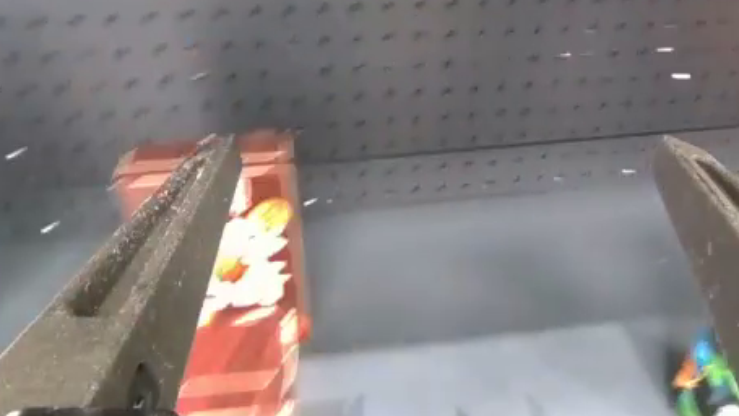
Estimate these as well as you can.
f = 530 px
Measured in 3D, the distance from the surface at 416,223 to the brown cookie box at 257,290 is 18.4 cm.
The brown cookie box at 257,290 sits 33.0 cm from the camera.
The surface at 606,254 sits 44.8 cm from the camera.
